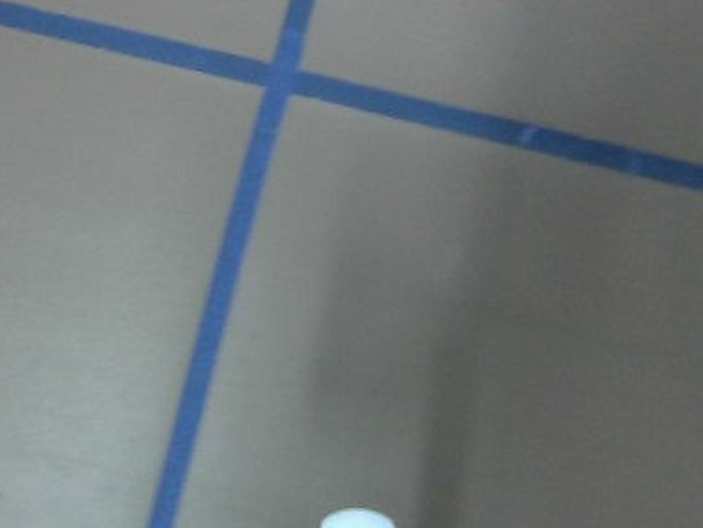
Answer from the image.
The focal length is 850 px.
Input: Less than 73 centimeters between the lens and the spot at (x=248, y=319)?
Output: Yes
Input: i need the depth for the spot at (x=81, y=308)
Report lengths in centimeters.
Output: Estimated at 32.8 centimeters.
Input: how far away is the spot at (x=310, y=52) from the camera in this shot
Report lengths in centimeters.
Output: I'd say 34.0 centimeters.
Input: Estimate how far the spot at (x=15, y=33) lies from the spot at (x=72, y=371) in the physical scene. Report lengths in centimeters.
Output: About 13.6 centimeters, straight-line.
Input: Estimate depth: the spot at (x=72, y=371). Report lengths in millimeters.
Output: Estimated at 327 millimeters.
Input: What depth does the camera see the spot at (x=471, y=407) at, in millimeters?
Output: Depth: 336 millimeters.
